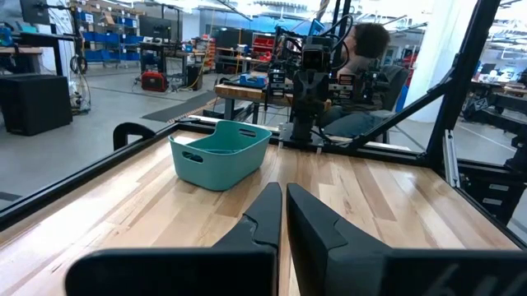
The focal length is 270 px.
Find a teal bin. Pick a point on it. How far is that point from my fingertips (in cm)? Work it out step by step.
Where the fingertips would meet: at (290, 196), depth ≈ 11.0 cm
Teal bin: at (216, 159), depth ≈ 45.9 cm
Forward = object depth - fingertip depth = 45.9 - 11.0 = 34.9 cm
Right of the fingertips ≈ -9.3 cm
Down from the fingertips ≈ -0.2 cm
Straight-line distance = √(forward² + right² + down²) = √(34.9² + (-9.3)² + (-0.2)²) = 36.1 cm
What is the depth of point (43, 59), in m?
3.562
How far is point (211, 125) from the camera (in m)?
0.823
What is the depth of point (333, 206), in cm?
47.4
